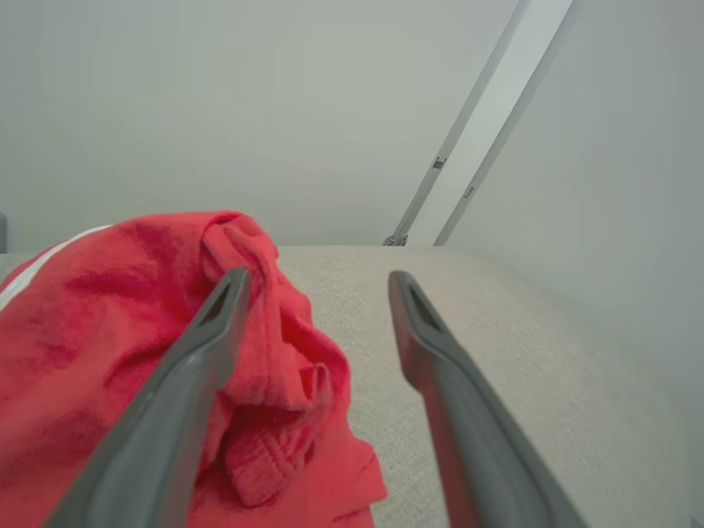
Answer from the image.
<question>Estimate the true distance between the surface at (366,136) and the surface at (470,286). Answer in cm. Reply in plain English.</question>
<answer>Just about 48 cm.</answer>
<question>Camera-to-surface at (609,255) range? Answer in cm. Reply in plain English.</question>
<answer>It's about 77 cm away.</answer>
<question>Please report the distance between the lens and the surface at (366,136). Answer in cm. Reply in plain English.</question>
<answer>Roughly 87 cm.</answer>
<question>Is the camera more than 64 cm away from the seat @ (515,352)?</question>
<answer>no</answer>
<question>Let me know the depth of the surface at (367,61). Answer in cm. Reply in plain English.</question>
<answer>That's 75 cm.</answer>
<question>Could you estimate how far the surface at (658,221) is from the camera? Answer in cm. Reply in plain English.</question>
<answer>About 71 cm from the camera.</answer>
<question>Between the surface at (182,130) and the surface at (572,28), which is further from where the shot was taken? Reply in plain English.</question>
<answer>It's the surface at (572,28).</answer>
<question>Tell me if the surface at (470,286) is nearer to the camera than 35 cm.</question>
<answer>no</answer>
